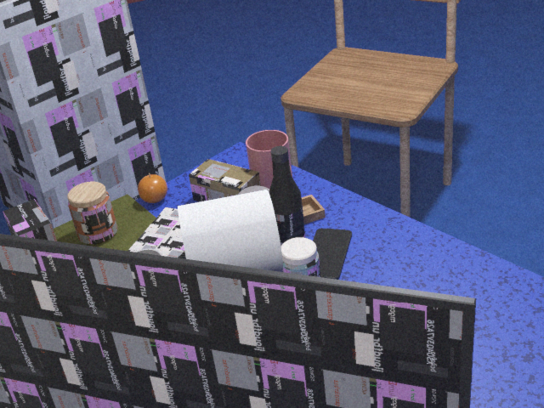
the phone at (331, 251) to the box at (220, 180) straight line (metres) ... 0.29
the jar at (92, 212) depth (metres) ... 1.52
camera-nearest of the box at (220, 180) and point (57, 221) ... box at (220, 180)
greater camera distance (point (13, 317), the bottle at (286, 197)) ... bottle at (286, 197)
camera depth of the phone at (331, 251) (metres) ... 1.46
